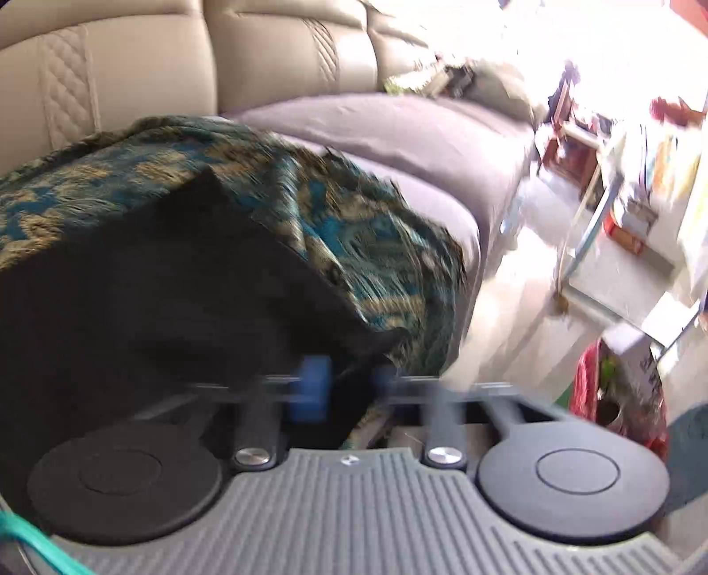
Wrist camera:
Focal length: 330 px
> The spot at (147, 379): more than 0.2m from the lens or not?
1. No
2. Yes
1
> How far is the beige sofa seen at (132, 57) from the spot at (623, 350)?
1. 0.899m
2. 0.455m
1
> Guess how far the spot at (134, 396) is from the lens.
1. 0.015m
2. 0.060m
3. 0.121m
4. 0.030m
3
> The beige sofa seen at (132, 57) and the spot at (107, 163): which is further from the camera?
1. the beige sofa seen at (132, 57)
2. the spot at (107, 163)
1
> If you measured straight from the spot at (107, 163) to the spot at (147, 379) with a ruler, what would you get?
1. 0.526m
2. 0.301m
2
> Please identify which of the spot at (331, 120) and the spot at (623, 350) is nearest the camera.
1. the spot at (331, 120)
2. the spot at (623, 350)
2
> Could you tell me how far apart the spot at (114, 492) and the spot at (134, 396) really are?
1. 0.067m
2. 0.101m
2
